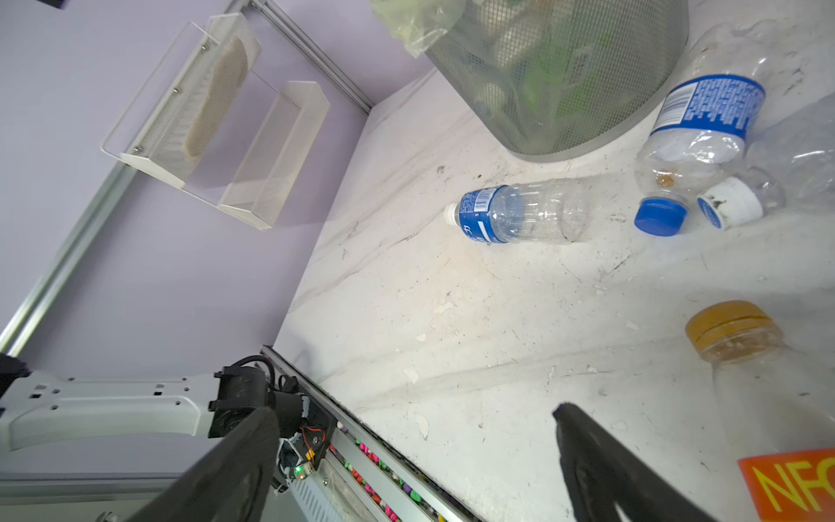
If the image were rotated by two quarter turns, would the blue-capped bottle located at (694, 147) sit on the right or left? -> left
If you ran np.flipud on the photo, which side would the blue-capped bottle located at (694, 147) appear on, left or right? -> right
